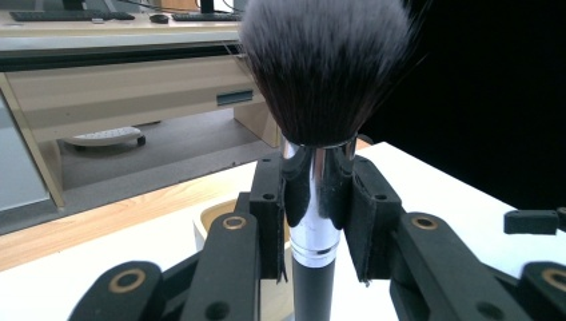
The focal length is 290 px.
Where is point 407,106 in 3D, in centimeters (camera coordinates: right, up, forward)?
(56.8, 24.7, 132.0)

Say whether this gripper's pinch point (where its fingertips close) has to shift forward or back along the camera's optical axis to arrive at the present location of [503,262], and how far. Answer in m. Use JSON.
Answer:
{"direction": "forward", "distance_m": 0.249}

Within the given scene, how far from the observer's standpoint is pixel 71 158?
1696 millimetres

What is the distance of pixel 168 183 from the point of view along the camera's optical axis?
1532 millimetres

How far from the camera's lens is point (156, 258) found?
346 millimetres

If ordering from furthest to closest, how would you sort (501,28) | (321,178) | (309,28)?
(501,28)
(321,178)
(309,28)

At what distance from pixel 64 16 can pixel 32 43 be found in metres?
0.355

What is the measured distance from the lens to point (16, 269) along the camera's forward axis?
32.6cm

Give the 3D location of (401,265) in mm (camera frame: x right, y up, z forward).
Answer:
(29, -26, 70)

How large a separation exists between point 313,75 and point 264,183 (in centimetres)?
3.4

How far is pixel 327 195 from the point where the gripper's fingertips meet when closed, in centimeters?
2.8

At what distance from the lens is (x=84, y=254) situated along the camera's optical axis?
1.140ft

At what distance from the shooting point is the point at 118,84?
1.245 m

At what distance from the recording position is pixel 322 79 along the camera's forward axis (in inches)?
2.63

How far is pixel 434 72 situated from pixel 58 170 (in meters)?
1.829

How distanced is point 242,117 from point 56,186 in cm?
119.6

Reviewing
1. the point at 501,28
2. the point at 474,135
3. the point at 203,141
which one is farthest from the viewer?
the point at 203,141

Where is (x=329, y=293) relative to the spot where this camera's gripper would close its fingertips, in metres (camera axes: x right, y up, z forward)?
(0.010, -0.048, 0.008)

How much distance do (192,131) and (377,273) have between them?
2.113m

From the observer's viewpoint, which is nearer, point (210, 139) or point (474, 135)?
point (474, 135)

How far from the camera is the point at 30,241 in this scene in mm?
382

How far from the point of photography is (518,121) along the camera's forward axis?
0.923 meters

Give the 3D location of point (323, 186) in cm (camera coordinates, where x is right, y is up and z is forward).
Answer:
(1.2, -0.8, 8.4)

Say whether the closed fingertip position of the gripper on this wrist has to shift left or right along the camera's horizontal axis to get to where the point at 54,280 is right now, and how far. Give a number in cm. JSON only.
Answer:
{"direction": "left", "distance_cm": 26.2}

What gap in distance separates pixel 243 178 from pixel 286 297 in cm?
28.2

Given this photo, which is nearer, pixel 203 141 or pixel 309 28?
pixel 309 28

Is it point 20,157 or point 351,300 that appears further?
point 20,157
